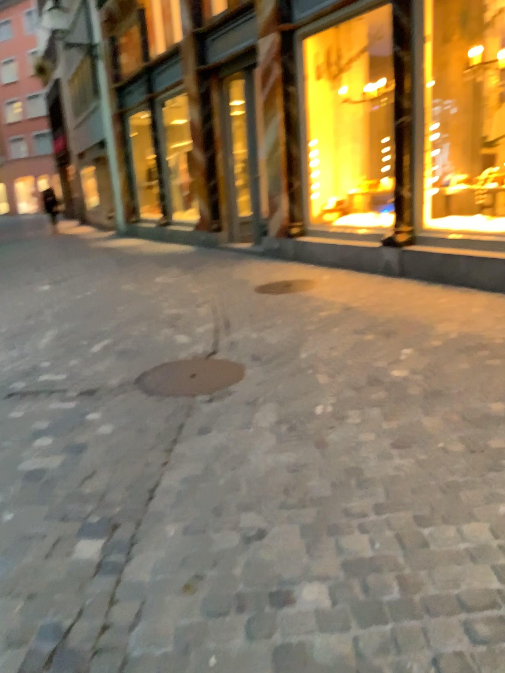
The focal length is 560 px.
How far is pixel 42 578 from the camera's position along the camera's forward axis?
1873 mm

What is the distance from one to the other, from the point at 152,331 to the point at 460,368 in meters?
2.54

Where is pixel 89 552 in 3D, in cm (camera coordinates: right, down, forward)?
(-58, 80, 200)

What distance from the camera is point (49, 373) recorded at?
3896 millimetres

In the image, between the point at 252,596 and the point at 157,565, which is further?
the point at 157,565

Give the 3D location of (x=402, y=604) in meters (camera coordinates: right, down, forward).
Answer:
(0.44, 0.80, 1.63)

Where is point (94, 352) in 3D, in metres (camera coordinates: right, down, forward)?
(-1.20, 0.18, 4.31)

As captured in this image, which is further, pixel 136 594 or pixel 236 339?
pixel 236 339

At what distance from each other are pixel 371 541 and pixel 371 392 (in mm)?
1363

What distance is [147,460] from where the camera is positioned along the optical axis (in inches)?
104

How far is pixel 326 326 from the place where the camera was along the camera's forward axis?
4547 millimetres

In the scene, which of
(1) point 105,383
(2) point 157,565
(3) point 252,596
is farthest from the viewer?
(1) point 105,383

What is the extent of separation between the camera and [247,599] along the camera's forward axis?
5.65 ft

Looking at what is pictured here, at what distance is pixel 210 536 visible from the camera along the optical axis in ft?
6.70

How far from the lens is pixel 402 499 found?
2.14 meters

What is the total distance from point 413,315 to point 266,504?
2.81m

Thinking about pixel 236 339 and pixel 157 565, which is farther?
pixel 236 339

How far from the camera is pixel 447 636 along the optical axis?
1.51 metres

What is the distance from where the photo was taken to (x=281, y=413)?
3.05 metres

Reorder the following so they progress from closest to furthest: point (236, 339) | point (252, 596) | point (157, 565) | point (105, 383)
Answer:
1. point (252, 596)
2. point (157, 565)
3. point (105, 383)
4. point (236, 339)

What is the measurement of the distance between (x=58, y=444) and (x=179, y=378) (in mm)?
1034

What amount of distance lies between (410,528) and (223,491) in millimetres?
763

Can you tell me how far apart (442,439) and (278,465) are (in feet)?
2.49
